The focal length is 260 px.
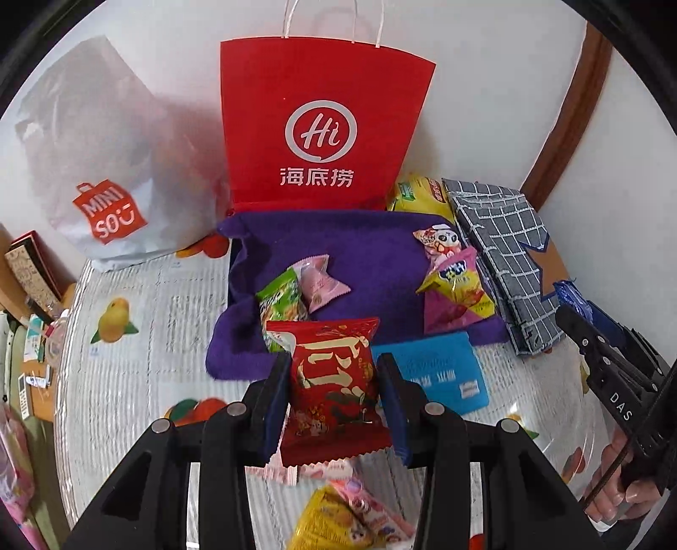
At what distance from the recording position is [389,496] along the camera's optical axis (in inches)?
7.84

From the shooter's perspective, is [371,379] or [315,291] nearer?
[371,379]

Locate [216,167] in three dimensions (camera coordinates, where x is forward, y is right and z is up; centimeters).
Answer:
(32.6, -17.6, 18.8)

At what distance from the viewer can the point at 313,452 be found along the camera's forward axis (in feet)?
0.297

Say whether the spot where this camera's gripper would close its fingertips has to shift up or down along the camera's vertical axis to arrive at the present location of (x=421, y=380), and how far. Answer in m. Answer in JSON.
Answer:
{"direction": "down", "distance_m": 0.042}

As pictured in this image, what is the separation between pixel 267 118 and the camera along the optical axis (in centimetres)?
23.1

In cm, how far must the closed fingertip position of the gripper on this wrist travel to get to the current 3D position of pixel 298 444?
4.9

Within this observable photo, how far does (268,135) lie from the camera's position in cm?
25.0

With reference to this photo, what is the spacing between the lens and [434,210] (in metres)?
0.405

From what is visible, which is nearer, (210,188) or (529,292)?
(210,188)

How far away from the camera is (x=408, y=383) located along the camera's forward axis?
0.090 m

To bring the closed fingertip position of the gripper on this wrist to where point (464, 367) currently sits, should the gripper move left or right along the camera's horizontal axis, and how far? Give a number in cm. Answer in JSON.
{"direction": "right", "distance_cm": 12.9}

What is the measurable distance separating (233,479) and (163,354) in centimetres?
26.2

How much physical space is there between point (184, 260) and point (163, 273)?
1.41 inches

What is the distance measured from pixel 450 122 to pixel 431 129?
0.144 ft

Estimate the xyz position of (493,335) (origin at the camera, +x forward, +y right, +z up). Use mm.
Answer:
(305, 218, -57)

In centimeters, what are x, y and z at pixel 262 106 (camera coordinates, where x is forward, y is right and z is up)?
(21.8, -7.8, 20.1)

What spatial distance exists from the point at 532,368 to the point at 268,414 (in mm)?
402

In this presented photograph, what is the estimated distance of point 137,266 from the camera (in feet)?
0.993

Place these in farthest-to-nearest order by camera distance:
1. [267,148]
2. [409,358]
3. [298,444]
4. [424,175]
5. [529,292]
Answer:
[424,175], [529,292], [267,148], [409,358], [298,444]

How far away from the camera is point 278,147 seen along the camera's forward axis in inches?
10.56

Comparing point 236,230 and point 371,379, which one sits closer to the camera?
point 371,379

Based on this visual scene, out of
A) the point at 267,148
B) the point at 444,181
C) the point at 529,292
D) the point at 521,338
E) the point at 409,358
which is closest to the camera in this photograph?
the point at 409,358

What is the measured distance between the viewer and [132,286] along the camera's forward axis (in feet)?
0.921

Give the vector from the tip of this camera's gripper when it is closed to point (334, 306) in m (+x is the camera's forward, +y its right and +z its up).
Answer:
(0.178, 0.000, 0.020)

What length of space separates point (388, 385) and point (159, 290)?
12.55 inches

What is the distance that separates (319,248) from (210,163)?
205 mm
